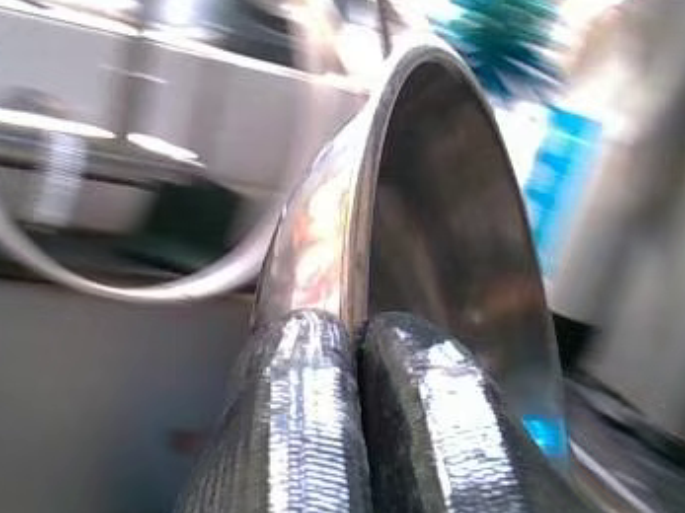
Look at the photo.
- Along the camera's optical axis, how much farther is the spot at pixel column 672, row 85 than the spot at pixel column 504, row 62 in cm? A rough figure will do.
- approximately 10 centimetres
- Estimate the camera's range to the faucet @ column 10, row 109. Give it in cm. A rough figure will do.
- approximately 44 centimetres
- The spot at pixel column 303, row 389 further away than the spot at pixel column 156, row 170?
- no
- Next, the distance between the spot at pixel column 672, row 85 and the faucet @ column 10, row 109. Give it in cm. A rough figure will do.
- approximately 38 centimetres
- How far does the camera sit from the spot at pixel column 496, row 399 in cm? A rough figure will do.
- approximately 7 centimetres
